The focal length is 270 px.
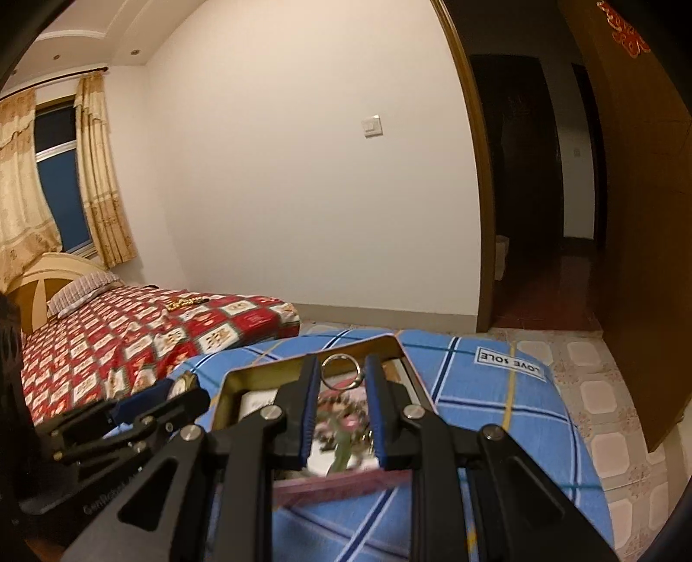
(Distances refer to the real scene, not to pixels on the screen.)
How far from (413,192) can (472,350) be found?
1.00 m

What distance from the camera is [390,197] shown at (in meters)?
1.18

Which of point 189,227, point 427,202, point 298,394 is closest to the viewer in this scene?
point 298,394

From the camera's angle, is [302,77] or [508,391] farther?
[302,77]

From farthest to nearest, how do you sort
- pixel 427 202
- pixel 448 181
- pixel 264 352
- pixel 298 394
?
pixel 427 202, pixel 448 181, pixel 264 352, pixel 298 394

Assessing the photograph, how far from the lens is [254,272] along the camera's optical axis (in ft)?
5.81

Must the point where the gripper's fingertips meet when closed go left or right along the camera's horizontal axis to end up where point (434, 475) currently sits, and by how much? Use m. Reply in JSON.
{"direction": "right", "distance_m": 0.023}

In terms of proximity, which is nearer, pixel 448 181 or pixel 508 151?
pixel 448 181

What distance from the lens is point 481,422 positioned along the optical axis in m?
0.20

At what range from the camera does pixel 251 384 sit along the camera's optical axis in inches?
11.85

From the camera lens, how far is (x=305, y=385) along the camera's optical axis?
0.10 meters

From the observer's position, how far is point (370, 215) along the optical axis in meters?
1.26

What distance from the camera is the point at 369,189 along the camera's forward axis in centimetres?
120.0

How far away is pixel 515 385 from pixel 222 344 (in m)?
0.47

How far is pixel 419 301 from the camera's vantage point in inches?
53.73

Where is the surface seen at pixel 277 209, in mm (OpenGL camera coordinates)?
(-354, 499, -1461)

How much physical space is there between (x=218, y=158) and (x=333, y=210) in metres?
0.91

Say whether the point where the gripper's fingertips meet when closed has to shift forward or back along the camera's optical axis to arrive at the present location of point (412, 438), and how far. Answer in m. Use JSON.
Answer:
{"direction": "back", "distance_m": 0.059}

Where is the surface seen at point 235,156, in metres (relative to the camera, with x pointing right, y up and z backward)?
(-0.644, 0.870, -1.408)

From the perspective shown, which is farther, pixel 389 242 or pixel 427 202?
pixel 389 242

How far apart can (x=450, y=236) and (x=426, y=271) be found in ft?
0.73

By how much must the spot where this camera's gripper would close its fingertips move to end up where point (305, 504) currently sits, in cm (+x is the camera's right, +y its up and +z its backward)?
(-2.8, -13.9, -4.1)

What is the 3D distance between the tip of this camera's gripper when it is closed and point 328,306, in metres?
1.51

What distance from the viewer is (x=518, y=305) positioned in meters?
1.40

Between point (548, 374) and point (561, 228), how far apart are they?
9.084ft

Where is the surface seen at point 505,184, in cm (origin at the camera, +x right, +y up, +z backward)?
(162.0, 106.9, -203.1)

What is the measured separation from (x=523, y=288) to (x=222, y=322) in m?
1.91
